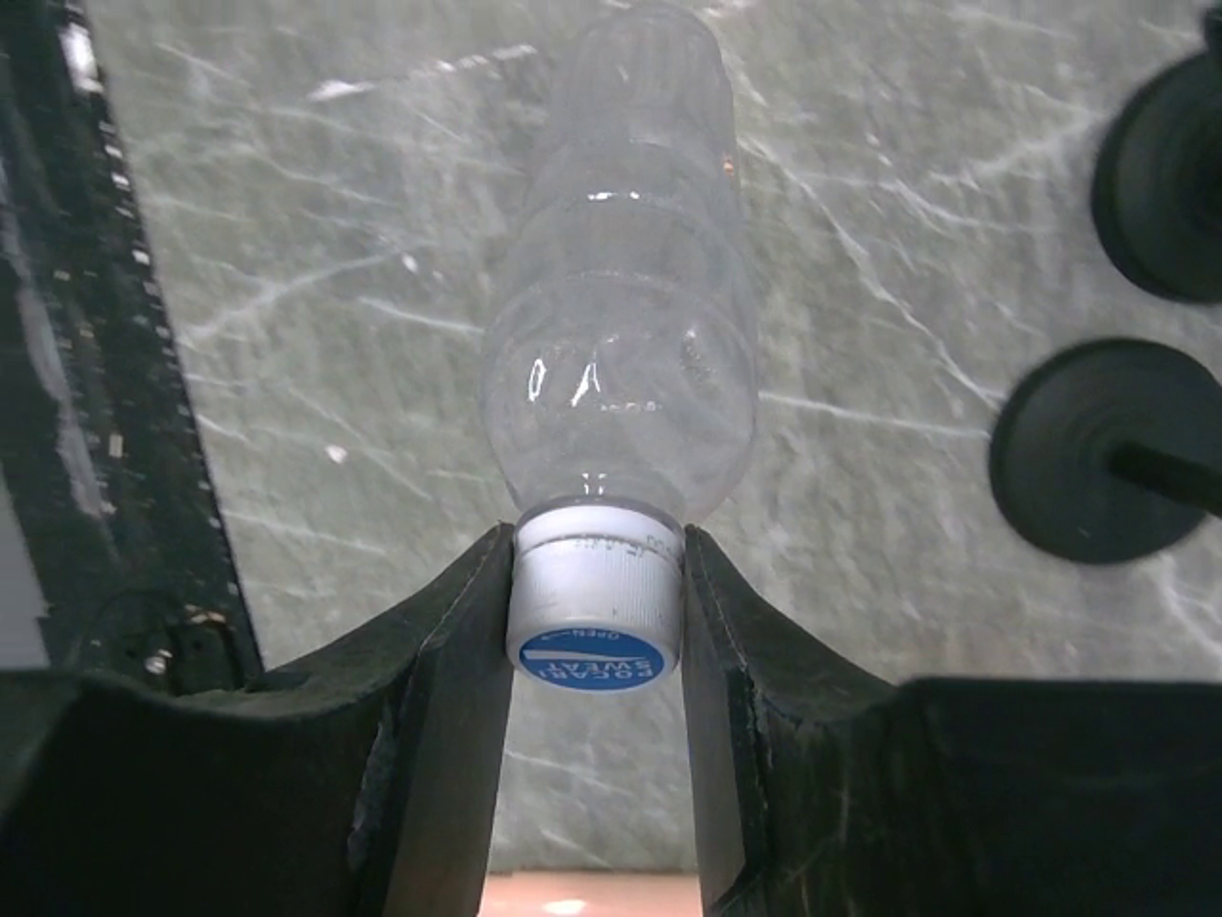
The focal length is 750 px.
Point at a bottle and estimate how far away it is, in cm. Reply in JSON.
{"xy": [617, 386], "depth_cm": 14.1}
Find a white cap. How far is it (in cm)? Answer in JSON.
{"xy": [596, 602], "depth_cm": 11.9}
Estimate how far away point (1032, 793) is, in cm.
3.0
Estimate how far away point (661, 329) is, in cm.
14.6
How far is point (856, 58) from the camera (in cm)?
33.8
